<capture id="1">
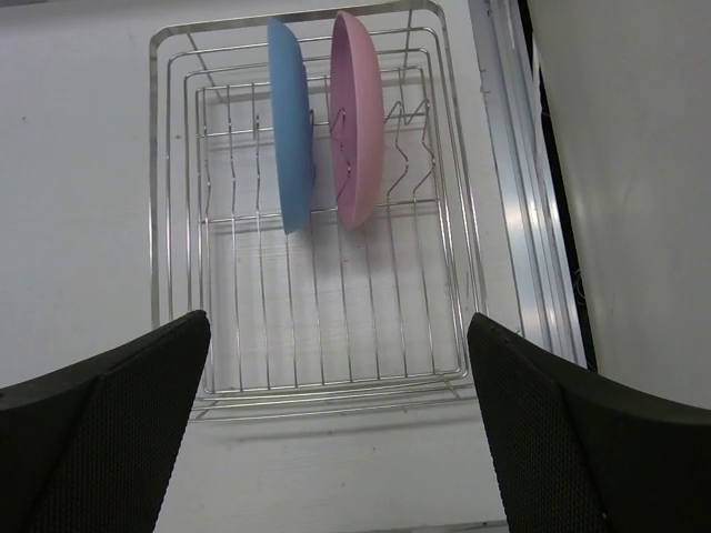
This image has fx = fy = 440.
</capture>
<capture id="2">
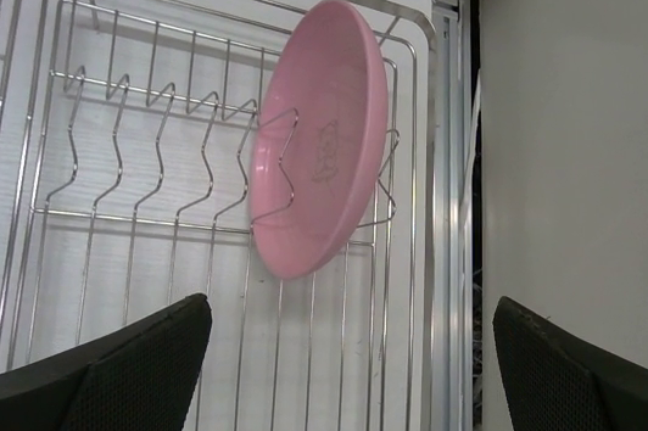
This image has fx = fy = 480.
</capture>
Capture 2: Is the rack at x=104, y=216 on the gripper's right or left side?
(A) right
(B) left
(B)
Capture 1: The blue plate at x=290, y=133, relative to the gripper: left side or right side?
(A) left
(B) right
(A)
